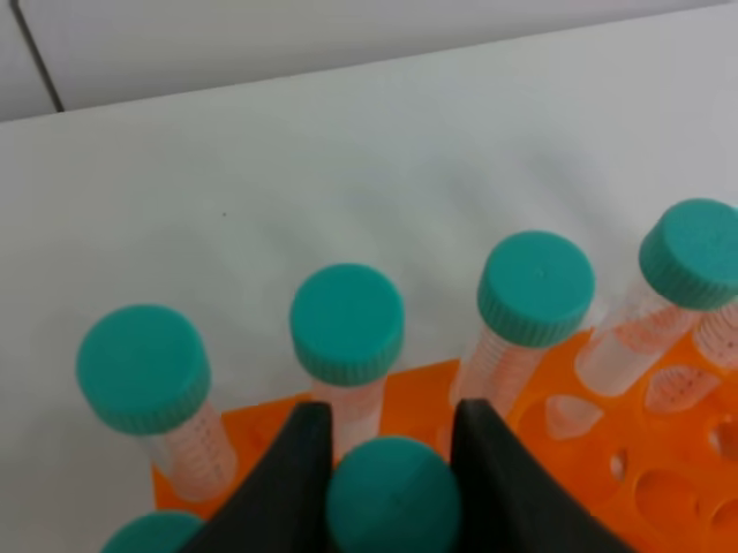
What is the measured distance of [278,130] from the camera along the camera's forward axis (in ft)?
0.969

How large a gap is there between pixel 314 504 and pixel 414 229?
18.6 centimetres

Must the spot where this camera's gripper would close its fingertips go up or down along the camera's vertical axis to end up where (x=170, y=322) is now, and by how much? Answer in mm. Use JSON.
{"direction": "up", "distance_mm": 23}

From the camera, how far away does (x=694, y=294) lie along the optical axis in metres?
0.129

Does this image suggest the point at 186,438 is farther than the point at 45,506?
No

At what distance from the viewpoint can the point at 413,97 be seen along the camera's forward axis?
310 millimetres

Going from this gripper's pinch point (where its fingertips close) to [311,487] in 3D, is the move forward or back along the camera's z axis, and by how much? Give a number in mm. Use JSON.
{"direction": "back", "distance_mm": 29}

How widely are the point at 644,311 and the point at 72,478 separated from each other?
0.566 ft

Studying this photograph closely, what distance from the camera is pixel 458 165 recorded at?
29.1cm

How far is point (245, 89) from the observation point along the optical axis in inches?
12.08

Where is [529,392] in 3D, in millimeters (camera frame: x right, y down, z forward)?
(39, 28, 176)

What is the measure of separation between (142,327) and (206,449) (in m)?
0.037

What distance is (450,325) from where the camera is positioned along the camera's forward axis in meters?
0.252

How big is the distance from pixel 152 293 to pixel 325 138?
0.097 m

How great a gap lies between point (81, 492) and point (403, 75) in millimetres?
213

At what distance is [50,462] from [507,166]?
0.661 feet

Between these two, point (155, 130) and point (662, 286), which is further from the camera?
point (155, 130)

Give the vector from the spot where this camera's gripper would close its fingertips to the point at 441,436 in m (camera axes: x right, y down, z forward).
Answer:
(0.013, 0.008, 0.047)

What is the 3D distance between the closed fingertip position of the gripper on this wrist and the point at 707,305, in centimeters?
6.4

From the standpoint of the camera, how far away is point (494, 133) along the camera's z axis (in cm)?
30.2

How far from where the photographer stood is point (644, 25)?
1.129 ft

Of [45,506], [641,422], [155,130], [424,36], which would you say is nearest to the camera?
[641,422]

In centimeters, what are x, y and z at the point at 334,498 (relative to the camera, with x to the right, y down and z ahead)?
(-0.6, 3.1, 10.0)

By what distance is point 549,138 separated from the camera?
30.2 cm

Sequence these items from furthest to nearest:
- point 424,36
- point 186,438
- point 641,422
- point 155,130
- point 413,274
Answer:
1. point 424,36
2. point 155,130
3. point 413,274
4. point 641,422
5. point 186,438

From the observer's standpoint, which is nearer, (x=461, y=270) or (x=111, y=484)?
(x=111, y=484)

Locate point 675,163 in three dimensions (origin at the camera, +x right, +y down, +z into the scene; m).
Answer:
(0.128, -0.050, 0.299)
